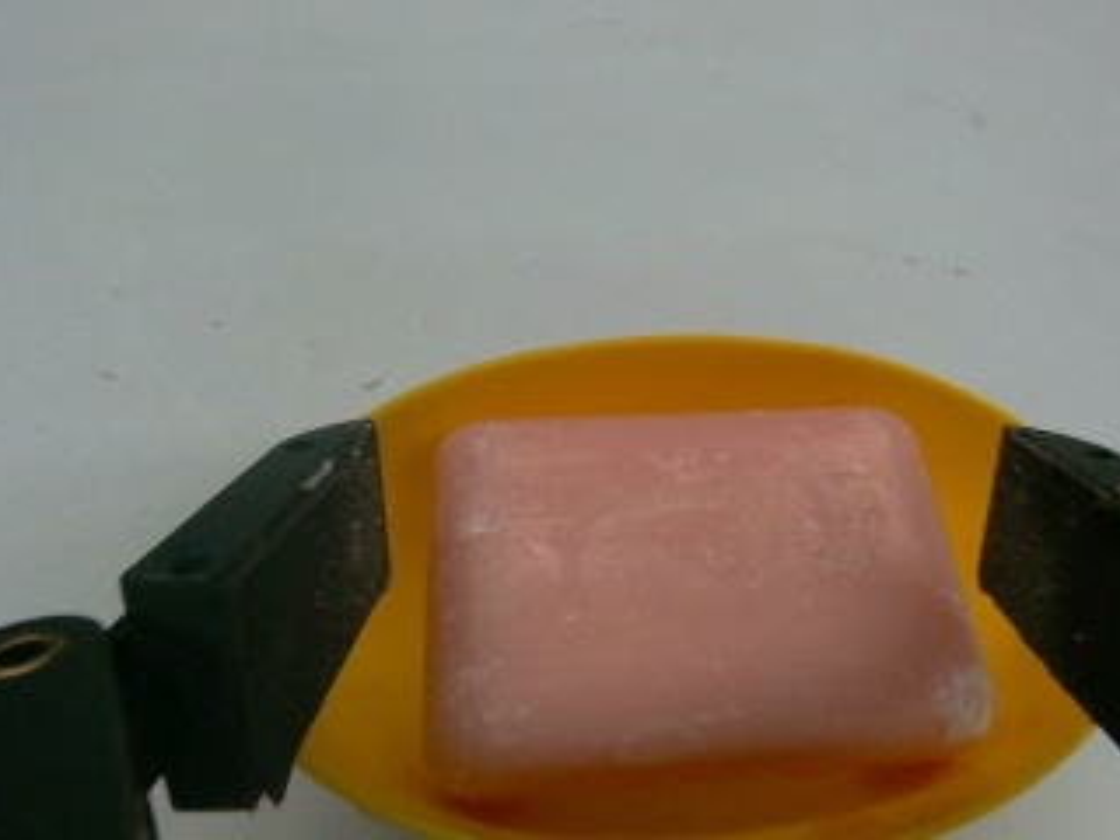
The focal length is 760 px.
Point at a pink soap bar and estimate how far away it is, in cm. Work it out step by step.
Position in the image: (691, 593)
Edges: (700, 416), (714, 759)
Apparent size = sqrt((714 - 700)^2 + (759 - 416)^2) = 343 px
Actual size ≈ 4.9 cm
Depth = focal length * actual size / apparent size = 760 * 4.9 / 343 = 10.9 cm
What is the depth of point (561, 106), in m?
0.238
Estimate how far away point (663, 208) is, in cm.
21.7
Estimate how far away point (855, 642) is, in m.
0.102
